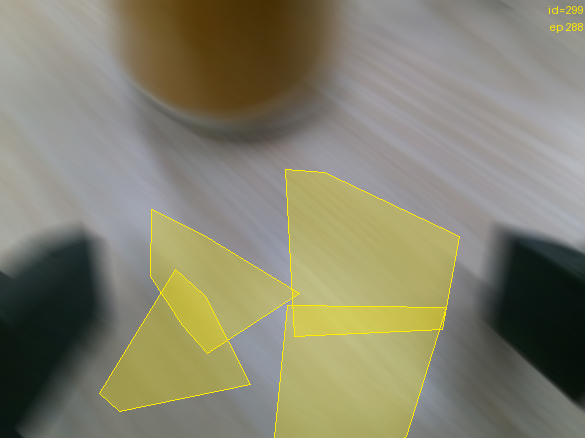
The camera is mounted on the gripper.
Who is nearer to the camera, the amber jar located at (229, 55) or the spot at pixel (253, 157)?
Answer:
The amber jar located at (229, 55) is closer.
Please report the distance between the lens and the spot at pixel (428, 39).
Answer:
Somewhere near 19.9 cm.
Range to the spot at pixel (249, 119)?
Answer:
It's roughly 15.4 cm from the lens.
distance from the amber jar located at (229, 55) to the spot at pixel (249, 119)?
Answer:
Best guess: 2.9 cm.
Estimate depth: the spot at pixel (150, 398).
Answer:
About 11.4 cm.
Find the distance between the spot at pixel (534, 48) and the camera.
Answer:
About 20.0 cm from the camera.
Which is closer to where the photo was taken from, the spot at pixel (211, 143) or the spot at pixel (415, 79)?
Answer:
The spot at pixel (211, 143) is nearer.
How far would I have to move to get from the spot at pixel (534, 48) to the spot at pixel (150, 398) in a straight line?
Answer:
Somewhere around 22.5 cm.
